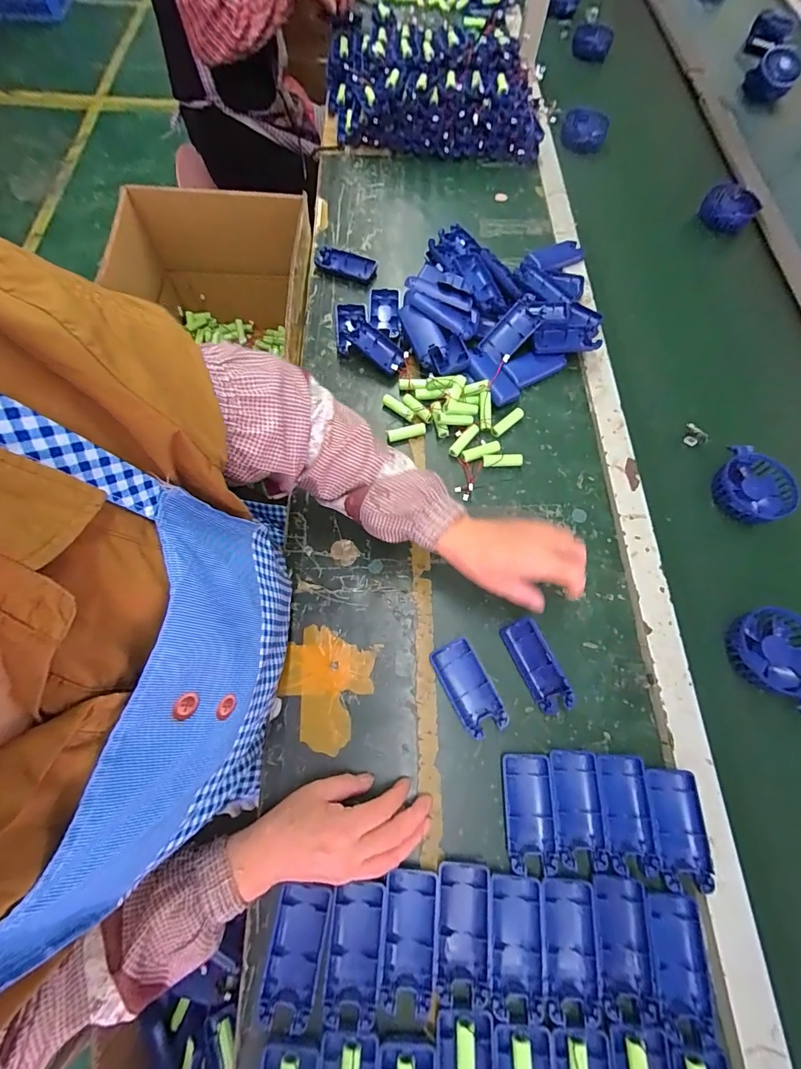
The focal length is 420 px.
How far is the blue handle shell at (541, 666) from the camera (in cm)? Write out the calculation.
Edges: (509, 623), (557, 713)
Real span ≈ 10.6 cm
Span in pixels = √((557 - 509)² + (713 - 623)²) = 102 px
Distance from the camera = focal length · real span / span in pixels = 420 · 10.6 / 102 = 43.6 cm
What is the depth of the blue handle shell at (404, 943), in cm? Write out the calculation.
Edges: (428, 871), (417, 1017)
Real span ≈ 12.4 cm
Span in pixels = √((428 - 417)² + (1017 - 871)²) = 146 px
Distance from the camera = focal length · real span / span in pixels = 420 · 12.4 / 146 = 35.7 cm
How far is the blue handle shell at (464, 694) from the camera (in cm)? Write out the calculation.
Edges: (455, 640), (502, 730)
Real span ≈ 10.5 cm
Span in pixels = √((502 - 455)² + (730 - 640)²) = 102 px
Distance from the camera = focal length · real span / span in pixels = 420 · 10.5 / 102 = 43.2 cm
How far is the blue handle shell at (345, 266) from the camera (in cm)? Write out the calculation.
Edges: (314, 256), (376, 275)
Real span ≈ 10.2 cm
Span in pixels = √((376 - 314)² + (275 - 256)²) = 65 px
Distance from the camera = focal length · real span / span in pixels = 420 · 10.2 / 65 = 65.9 cm
